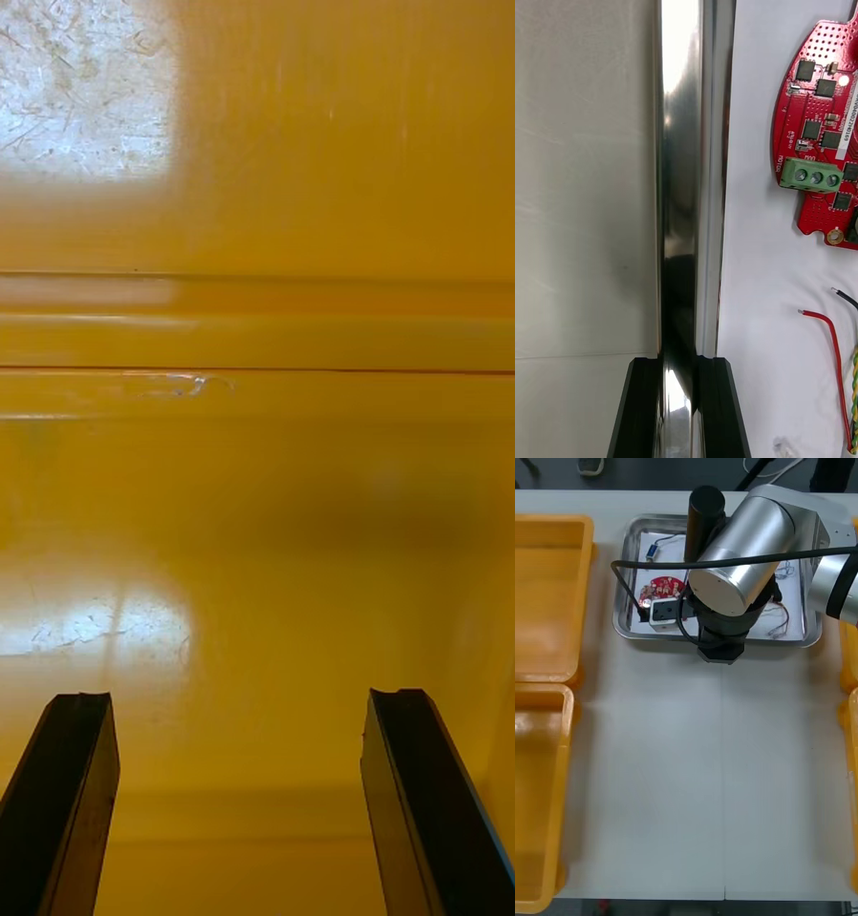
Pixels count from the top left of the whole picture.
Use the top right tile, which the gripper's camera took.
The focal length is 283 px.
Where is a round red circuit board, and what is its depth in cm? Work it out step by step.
Position in the image: (818, 142)
Endpoints: (814, 26), (814, 232)
Size in the image = 232 − 26 = 206 px
Actual size ≈ 7.5 cm
Depth = focal length × actual size / size in the image = 283 × 7.5 / 206 = 10.3 cm
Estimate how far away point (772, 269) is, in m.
0.123
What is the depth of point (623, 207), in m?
0.111
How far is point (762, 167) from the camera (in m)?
0.110
